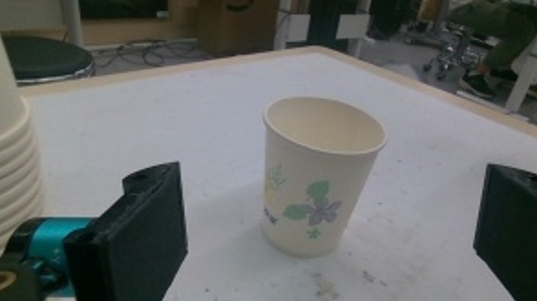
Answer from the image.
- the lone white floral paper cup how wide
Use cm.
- 5.7 cm
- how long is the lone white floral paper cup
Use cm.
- 9.7 cm
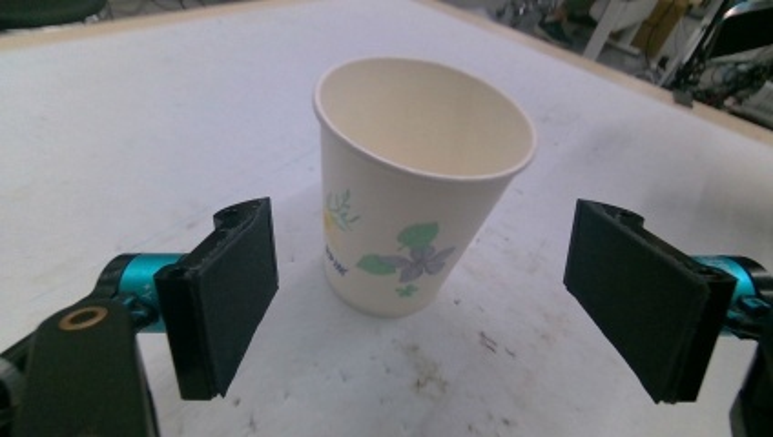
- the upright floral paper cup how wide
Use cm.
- 5.7 cm
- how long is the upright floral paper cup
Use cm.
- 8.8 cm
